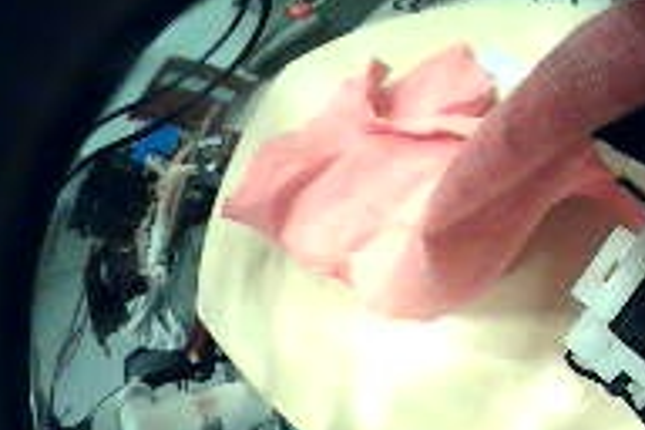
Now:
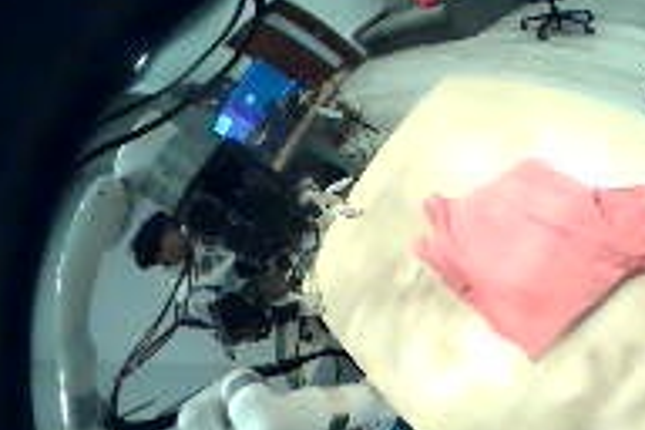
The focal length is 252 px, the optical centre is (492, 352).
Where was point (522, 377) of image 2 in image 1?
[344, 309]
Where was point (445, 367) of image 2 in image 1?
[283, 332]
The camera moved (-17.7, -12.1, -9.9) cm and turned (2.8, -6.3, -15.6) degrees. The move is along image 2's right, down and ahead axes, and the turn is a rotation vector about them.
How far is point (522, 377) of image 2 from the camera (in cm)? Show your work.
Same point in image 1: (344, 309)
Lens distortion: too large to triangulate
Depth by eye ≈ 39.8 cm
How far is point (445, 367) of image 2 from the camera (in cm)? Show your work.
Same point in image 1: (283, 332)
Lens distortion: too large to triangulate
Depth by eye ≈ 44.9 cm
